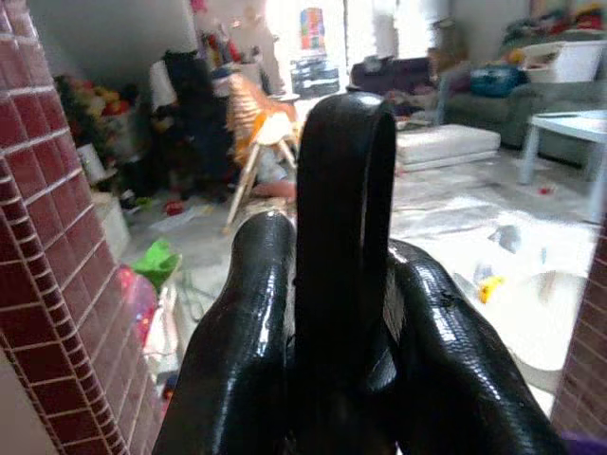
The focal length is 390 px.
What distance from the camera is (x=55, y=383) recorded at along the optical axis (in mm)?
425

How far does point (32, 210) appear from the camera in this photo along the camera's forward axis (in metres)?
0.38

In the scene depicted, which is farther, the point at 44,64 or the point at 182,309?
the point at 182,309

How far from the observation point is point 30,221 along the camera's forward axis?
0.37 m

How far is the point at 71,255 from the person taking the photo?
0.44m

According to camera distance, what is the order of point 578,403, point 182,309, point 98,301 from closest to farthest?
point 98,301, point 578,403, point 182,309

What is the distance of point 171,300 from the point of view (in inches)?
41.10

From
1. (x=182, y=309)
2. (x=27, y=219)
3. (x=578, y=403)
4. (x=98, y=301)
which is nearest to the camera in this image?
(x=27, y=219)

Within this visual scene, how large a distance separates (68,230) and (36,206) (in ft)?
0.20

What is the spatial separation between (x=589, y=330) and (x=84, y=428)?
0.90 meters

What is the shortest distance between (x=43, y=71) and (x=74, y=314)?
0.29 metres

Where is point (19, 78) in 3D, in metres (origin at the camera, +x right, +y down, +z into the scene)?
(-0.299, -0.156, 0.403)

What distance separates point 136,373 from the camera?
1.919 ft

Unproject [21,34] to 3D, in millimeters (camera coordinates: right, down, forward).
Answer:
(-312, -211, 424)

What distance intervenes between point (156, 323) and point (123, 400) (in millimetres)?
379

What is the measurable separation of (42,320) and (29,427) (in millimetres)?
156

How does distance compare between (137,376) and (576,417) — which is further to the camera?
(576,417)

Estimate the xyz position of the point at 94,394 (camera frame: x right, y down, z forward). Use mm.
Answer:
(-247, 194, 450)

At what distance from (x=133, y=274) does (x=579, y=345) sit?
980mm

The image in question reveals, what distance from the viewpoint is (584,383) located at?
0.82 m

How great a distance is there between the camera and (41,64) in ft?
1.51

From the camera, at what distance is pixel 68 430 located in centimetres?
45.7

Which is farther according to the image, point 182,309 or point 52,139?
point 182,309
